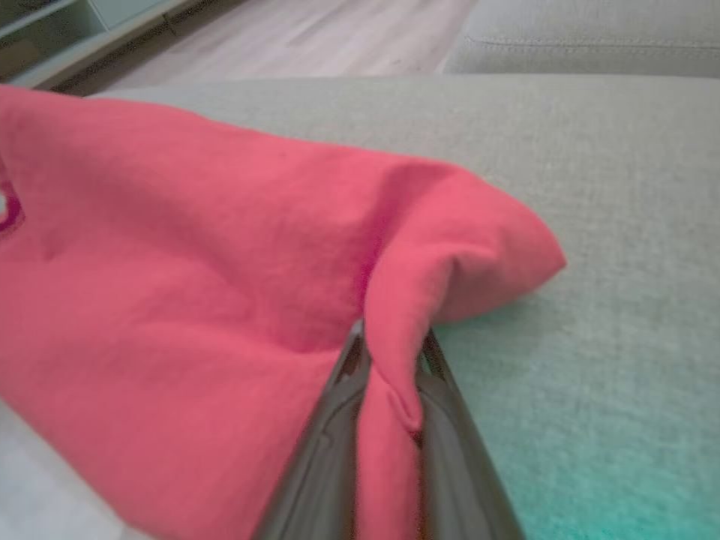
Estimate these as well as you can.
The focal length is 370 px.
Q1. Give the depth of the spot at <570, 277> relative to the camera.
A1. 101 mm

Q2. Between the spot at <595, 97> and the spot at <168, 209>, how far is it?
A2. 187 mm

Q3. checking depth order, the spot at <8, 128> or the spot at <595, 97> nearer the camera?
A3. the spot at <8, 128>

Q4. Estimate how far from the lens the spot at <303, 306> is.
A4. 100 mm

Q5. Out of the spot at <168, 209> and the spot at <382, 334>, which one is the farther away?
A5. the spot at <168, 209>

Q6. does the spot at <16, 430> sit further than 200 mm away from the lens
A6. no

